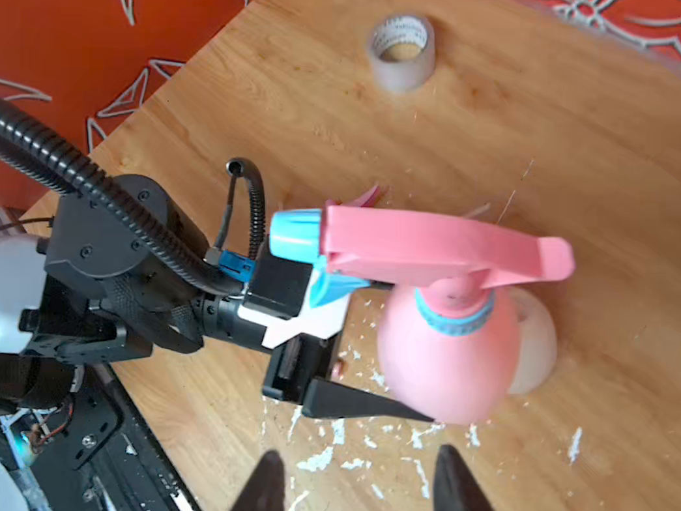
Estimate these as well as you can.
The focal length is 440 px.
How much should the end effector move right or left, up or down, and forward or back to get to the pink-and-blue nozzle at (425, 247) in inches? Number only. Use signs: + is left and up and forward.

[-0.8, 0.8, 2.3]

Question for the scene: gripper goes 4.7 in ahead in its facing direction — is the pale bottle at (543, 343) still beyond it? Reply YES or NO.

YES

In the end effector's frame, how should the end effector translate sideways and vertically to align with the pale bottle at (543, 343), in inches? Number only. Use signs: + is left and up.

[-5.7, -5.9]

